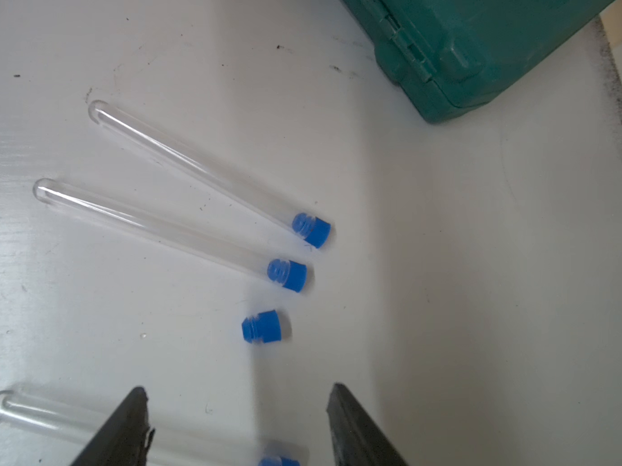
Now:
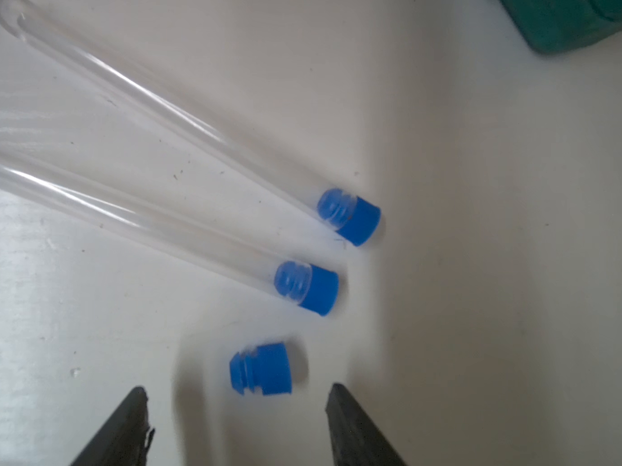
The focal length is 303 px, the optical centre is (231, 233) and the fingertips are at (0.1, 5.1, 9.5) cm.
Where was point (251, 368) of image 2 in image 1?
[255, 327]
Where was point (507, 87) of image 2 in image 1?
[410, 145]
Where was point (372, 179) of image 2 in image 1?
[326, 205]
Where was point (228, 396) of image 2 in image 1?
[241, 344]
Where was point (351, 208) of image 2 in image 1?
[312, 224]
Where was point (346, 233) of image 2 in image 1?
[310, 241]
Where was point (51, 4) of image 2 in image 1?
[117, 102]
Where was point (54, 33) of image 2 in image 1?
[122, 122]
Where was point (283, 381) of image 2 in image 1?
[276, 334]
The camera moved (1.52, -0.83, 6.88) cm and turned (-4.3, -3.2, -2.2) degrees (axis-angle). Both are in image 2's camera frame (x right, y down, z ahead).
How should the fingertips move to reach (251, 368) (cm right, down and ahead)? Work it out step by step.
Same point in image 1: (255, 327)
Lens distortion: small
With the camera's turn undone = (255, 327) rotated by (4.3, 3.2, 2.2) degrees = (268, 304)
Disparity in y = 304 - 368 = -64 px
Pixels from centre = 304 - 233 = 71 px
Depth = (focal length * move down - pixels from centre * move ahead) / disparity = (303 * (-0.83) - 71 * 6.88) / (-64) = (-251.49 - 488.48) / (-64) = -739.97 / (-64) = 11.6 cm
Right of the camera ~ 0.7 cm
Down from the camera ~ 4.8 cm
From the fingertips = (right, down, depth) - fingertips = (0.7, 4.8, 11.6) - (0.1, 5.1, 9.5) = (0.6, -0.3, 2.1) cm
Between the fingers? no
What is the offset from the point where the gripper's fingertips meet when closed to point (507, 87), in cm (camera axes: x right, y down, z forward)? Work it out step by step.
Same point in image 1: (410, 145)
Lens distortion: small
With the camera's turn undone = (410, 145) rotated by (4.3, 3.2, 2.2) degrees = (442, 124)
Disparity in x = 442 - 507 = -65 px
Pixels from centre = 442 - 231 = 211 px
Depth = (focal length * move right - pixels from centre * move ahead) / disparity = (303 * 1.52 - 211 * 6.88) / (-65) = (460.56 - 1451.68) / (-65) = -991.12 / (-65) = 15.2 cm
Right of the camera ~ 13.8 cm
Down from the camera ~ -6.9 cm
From the fingertips = (right, down, depth) - fingertips = (13.8, -6.9, 15.2) - (0.1, 5.1, 9.5) = (13.7, -12.0, 5.7) cm
Between the fingers? no
